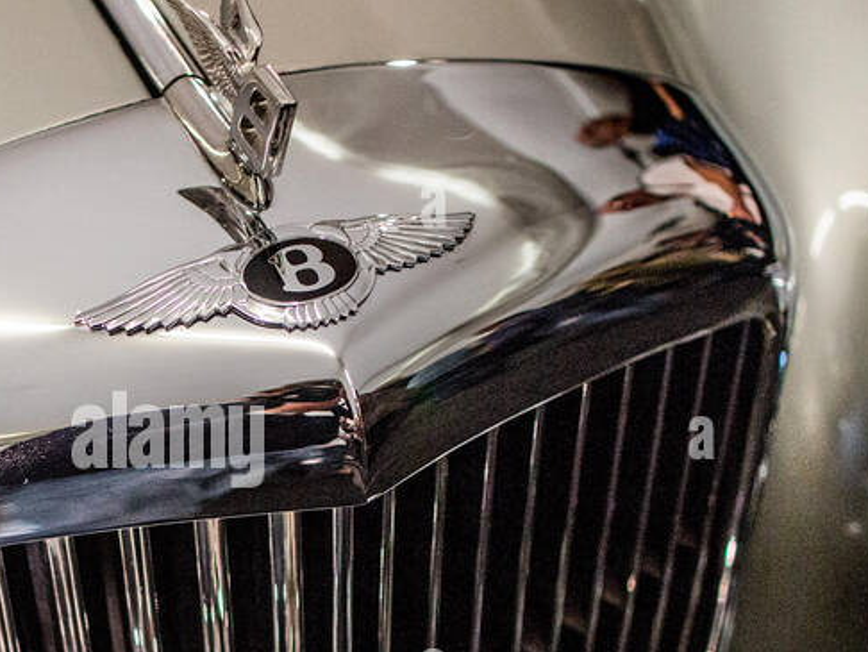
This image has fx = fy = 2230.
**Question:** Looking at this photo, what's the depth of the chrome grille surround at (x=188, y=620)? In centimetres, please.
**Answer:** 88.1cm.

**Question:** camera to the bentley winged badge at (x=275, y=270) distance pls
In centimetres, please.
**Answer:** Approximately 83.3cm.

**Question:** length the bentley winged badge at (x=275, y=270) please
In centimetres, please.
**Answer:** Best guess, 14.9cm.

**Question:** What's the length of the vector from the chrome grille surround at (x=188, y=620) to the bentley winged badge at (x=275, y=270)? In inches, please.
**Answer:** Just about 5.7in.

